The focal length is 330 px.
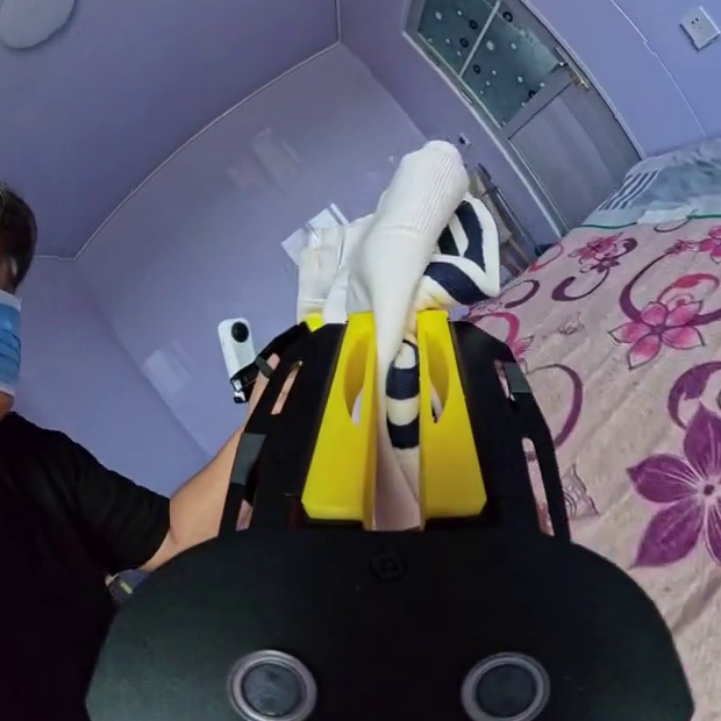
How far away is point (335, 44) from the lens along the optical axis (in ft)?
7.25

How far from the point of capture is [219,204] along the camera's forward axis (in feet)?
8.39

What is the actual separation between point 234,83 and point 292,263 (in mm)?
1694

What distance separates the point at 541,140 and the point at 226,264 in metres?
2.53

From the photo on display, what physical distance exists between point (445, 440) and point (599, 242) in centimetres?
86.3

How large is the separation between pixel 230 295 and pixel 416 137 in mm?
2122

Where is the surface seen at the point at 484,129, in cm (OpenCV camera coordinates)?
(75.3, -142.7, 163.8)

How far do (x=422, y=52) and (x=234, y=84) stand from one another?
64.42 inches

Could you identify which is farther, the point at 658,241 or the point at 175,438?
the point at 175,438

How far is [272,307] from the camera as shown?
2741 mm

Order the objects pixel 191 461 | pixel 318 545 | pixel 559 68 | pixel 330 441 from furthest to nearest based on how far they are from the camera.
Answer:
pixel 191 461
pixel 559 68
pixel 330 441
pixel 318 545

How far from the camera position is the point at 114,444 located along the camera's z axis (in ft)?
8.47

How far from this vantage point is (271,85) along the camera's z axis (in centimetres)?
231.6

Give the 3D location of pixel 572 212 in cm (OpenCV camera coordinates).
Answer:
(120.3, -81.9, 150.2)

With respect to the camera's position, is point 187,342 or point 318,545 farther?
point 187,342

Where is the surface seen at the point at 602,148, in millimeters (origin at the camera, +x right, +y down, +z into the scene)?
(1061, -911, 1001)

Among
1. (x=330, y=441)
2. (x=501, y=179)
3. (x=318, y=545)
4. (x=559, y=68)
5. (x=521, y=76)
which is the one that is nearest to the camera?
(x=318, y=545)

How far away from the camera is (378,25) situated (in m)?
1.62

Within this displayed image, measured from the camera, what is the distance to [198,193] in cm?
253.4

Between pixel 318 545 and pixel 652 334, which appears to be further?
pixel 652 334

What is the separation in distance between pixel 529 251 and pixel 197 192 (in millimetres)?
2832

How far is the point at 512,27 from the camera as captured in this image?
2.875 feet

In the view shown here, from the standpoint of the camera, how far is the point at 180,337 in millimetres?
2779
